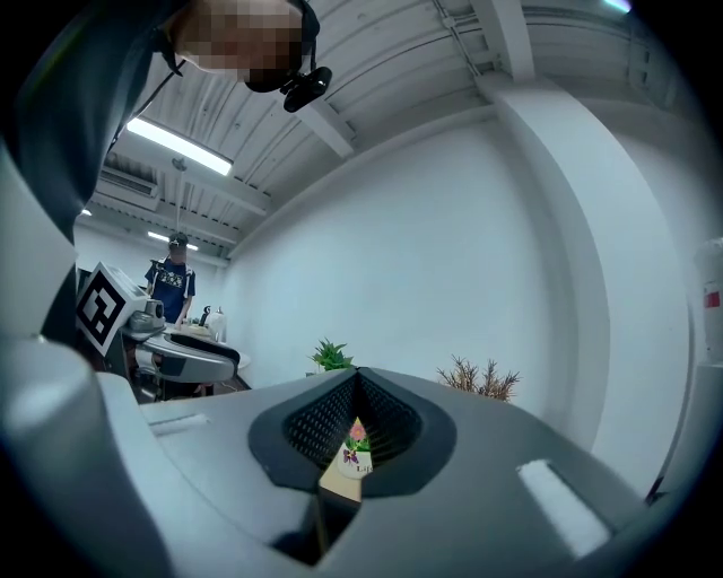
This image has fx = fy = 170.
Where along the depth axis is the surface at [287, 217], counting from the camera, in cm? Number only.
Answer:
211.8
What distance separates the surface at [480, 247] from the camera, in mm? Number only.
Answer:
784
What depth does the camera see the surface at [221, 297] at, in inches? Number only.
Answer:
143.2
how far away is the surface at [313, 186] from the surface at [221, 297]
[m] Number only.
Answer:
3.838
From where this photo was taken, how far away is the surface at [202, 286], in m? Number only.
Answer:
3.389
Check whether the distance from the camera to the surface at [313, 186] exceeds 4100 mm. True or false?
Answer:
false
